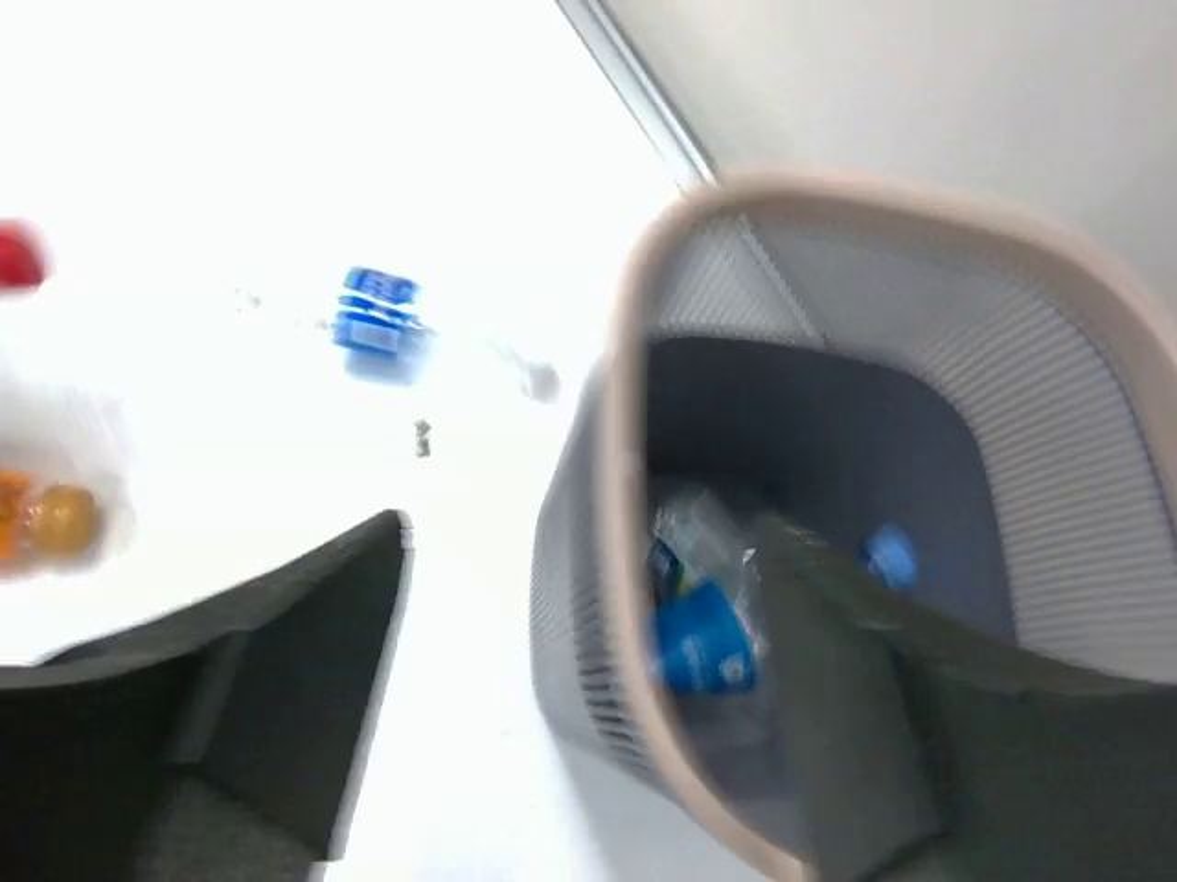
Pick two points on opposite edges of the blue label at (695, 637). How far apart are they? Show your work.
Physical span ≈ 5.7 cm
Edge pixels: (678, 599), (721, 691)
Span in pixels = √((721 - 678)² + (691 - 599)²) = 102 px
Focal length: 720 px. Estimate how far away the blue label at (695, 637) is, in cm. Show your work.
Distance from the camera = focal length · physical span / span in pixels = 720 · 5.7 / 102 = 40.2 cm
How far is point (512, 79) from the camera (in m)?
0.64
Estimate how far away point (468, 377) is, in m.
0.54
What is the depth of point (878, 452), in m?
0.41
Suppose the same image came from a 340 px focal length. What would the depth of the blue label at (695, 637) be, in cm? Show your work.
Distance from the camera = focal length · physical span / span in pixels = 340 · 5.7 / 102 = 19.0 cm
